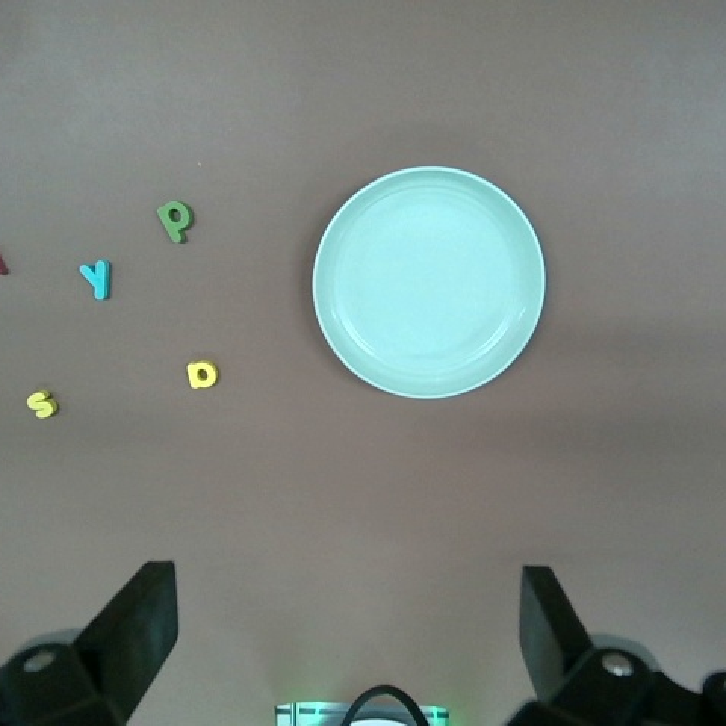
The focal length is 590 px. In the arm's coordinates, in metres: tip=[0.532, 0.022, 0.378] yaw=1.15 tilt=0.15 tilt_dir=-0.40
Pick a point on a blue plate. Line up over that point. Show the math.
Blue plate: at (430, 280)
Spot straight below the gripper: (374, 323)
Gap right in the image ~ 0.050 m
Gap up in the image ~ 0.038 m
Image right, in the arm's axes = (cos(yaw), sin(yaw)) = (cos(1.15), sin(1.15)) = (0.408, 0.913)
Image up, in the arm's axes = (-sin(yaw), cos(yaw)) = (-0.913, 0.408)
Move = gap right * image right + gap up * image up = 0.050 * (0.408, 0.913) + 0.038 * (-0.913, 0.408) = (-0.014, 0.061) m
New position = tip + move = (0.532, 0.022) + (-0.014, 0.061) = (0.518, 0.083) m
Distance to move = sqrt((-0.014)**2 + 0.061**2) = 0.063 m
Already lined up (within 0.02 m)? 0.063 >= 0.02, so no
